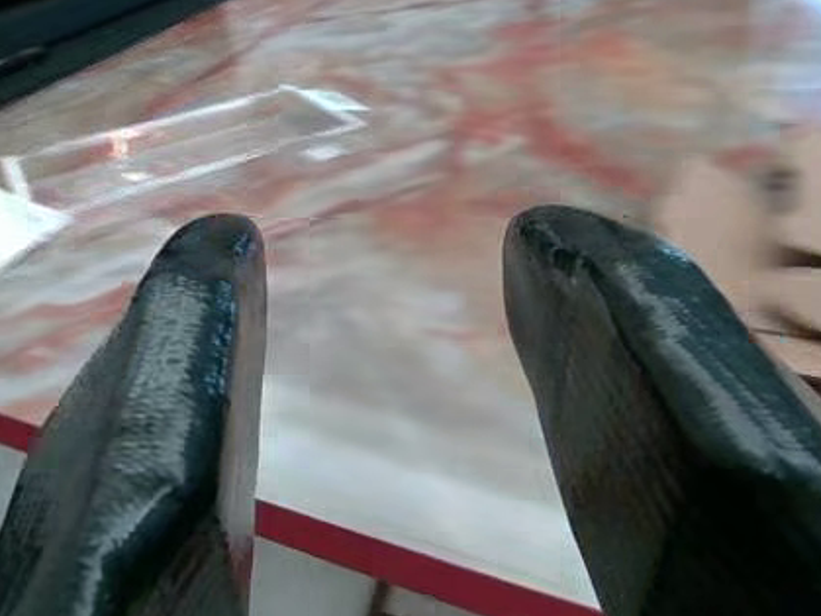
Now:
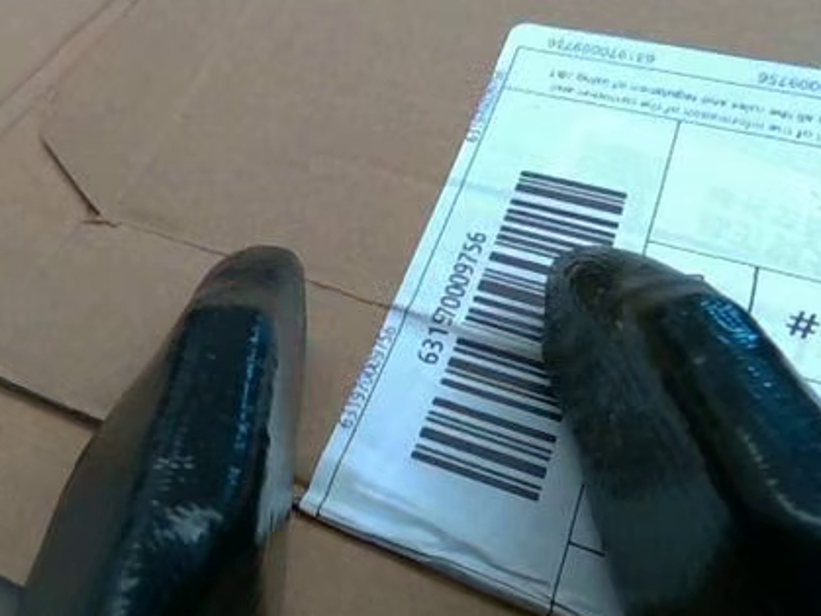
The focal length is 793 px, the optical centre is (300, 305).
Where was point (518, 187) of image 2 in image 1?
out of view
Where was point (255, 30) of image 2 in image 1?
[813, 192]
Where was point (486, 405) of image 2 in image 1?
out of view
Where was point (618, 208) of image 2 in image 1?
out of view
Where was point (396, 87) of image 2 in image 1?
out of view
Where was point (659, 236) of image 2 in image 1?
out of view
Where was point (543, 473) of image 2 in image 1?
out of view
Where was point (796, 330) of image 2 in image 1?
out of view
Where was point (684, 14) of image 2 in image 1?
out of view
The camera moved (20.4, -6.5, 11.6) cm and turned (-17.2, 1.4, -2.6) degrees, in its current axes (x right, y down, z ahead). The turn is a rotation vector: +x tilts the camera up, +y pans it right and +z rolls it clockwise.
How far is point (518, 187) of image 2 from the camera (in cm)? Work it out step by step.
Match in image 1: out of view, so can't triangulate
Depth by eye: about 12.3 cm
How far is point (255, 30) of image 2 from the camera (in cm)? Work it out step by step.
Match in image 1: (813, 192)
Lens distortion: small
Without the rotation = (813, 192) rotated by (17.2, -1.4, 2.6) degrees = (840, -40)
Parallax in x = 840 - 255 = 585 px
Pixels from centre = 840 - 300 = 540 px
Depth = (focal length * move right - pixels from centre * move ahead) / parallax = (793 * 20.4 - 540 * 11.6) / 585 = (16177.2 - 6264) / 585 = 9913.2 / 585 = 16.9 cm
